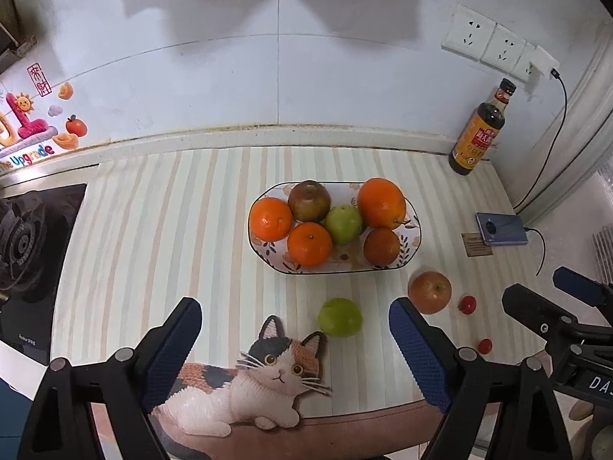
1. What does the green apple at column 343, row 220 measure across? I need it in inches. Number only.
2.0
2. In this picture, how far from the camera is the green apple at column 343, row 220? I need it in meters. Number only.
0.360
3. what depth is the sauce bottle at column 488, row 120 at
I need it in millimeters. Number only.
367
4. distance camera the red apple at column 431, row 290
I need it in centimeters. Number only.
32.1
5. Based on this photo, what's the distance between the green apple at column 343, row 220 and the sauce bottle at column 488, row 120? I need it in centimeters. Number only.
35.7
